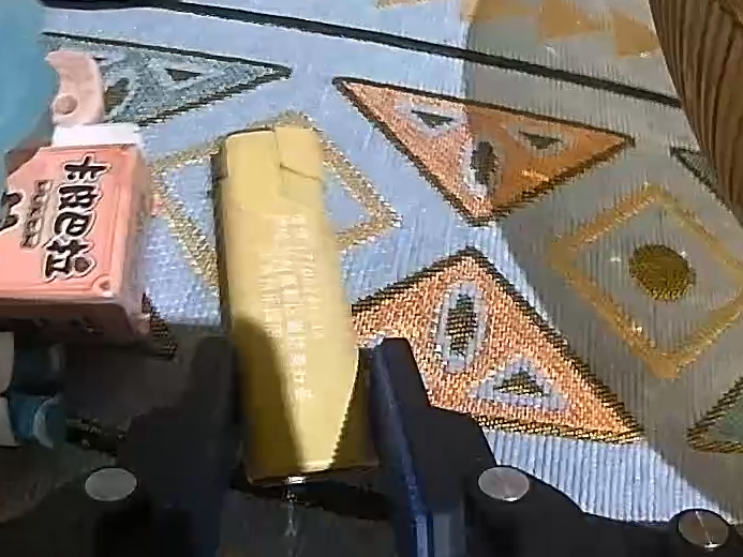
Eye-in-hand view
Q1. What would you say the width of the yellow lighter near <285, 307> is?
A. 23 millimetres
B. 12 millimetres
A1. A. 23 millimetres

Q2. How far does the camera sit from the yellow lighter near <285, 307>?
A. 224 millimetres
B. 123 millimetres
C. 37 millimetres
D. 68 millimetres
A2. B. 123 millimetres

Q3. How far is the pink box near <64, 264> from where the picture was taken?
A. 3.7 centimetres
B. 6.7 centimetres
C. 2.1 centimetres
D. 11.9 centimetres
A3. D. 11.9 centimetres

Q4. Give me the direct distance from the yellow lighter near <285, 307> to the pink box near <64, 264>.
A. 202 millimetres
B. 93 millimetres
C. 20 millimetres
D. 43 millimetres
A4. D. 43 millimetres

